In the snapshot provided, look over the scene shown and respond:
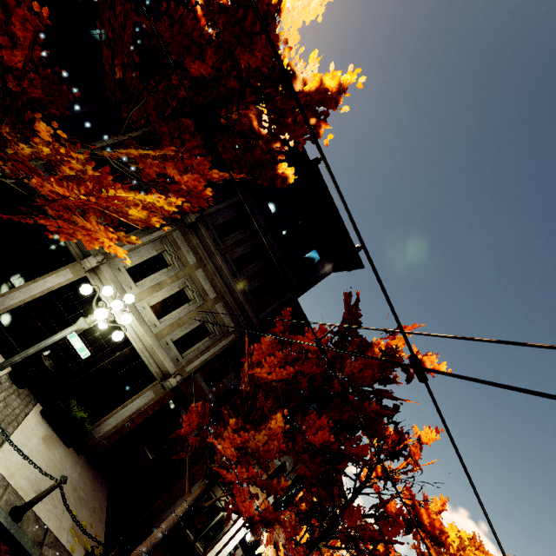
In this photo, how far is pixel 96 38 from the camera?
1053cm

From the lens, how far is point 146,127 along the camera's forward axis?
285 inches

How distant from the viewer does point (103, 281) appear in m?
9.48

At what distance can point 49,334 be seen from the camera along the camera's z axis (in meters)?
8.91

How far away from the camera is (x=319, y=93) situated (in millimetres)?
6109

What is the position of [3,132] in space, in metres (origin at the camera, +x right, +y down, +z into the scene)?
(-4.72, -2.51, 4.79)

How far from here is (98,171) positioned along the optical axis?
5434mm

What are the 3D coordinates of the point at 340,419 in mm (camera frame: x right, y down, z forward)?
(1810, 4114, 8102)

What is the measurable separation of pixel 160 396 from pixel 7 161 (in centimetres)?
855

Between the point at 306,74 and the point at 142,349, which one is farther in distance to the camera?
the point at 142,349

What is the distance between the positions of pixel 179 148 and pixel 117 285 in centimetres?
567

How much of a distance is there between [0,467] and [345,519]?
32.2 feet

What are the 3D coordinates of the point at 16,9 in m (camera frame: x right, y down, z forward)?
(-4.42, -4.54, 4.69)

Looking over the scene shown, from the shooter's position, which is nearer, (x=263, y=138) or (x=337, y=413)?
(x=263, y=138)

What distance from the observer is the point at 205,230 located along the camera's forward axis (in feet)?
37.2

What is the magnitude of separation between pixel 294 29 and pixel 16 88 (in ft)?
18.3

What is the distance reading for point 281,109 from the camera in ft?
21.5

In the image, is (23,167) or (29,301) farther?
(29,301)

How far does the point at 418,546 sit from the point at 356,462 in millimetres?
9092

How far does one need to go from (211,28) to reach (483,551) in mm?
19689

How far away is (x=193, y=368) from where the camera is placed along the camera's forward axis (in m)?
10.8

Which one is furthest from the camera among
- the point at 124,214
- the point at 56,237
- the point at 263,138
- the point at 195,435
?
the point at 56,237

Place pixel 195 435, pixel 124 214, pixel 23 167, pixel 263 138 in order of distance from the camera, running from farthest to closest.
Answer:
pixel 195 435 > pixel 263 138 > pixel 124 214 > pixel 23 167
